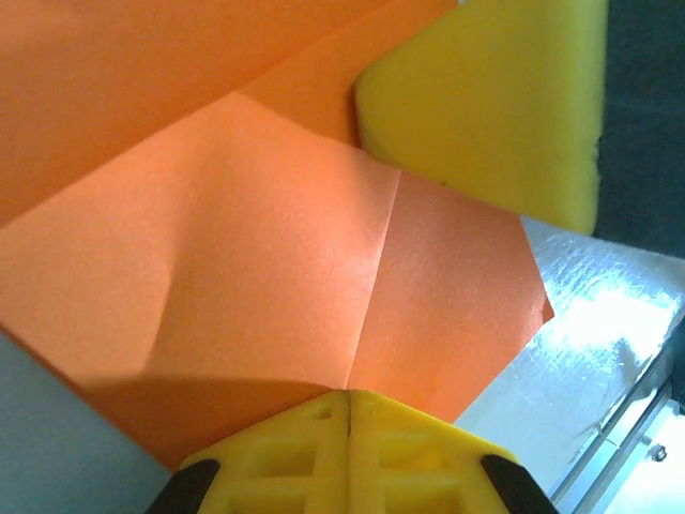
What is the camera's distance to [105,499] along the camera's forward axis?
6.8 cm

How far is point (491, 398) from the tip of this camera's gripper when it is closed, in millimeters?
57

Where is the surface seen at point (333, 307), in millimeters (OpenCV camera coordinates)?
(-2, 10, 84)

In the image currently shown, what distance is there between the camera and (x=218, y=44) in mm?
61

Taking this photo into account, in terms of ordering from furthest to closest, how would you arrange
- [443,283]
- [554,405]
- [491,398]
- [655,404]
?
[655,404] > [554,405] > [491,398] > [443,283]

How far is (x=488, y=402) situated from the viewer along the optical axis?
12.9cm

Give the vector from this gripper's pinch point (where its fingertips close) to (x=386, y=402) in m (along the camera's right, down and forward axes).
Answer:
(0.007, -0.006, -0.010)

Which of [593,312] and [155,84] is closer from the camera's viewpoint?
[155,84]

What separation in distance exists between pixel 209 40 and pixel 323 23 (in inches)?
0.80

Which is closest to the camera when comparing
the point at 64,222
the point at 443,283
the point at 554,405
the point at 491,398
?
the point at 64,222

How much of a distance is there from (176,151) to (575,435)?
189 mm

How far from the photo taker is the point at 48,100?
2.01 inches

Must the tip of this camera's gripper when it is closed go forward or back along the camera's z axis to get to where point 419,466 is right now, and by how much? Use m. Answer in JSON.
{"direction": "back", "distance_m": 0.021}

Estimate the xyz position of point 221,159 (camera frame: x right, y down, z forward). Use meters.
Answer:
(-0.019, -0.015, 0.064)

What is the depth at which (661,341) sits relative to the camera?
20.9 cm

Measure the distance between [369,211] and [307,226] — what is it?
0.014 meters

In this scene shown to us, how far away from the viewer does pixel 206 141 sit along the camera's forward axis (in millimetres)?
62

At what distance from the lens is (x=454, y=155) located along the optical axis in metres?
0.060

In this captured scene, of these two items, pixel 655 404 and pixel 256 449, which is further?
pixel 655 404

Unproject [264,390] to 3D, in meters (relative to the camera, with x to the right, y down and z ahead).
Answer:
(-0.014, 0.025, 0.078)

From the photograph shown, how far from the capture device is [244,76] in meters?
0.064

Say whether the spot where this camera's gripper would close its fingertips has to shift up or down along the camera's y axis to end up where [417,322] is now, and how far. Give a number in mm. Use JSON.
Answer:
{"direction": "up", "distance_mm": 19}

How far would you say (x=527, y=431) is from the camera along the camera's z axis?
0.148 meters

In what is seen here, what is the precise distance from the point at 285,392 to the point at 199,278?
1.16 inches

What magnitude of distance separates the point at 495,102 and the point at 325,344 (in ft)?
0.177

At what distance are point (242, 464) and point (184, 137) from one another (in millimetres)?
49

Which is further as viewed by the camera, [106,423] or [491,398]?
[491,398]
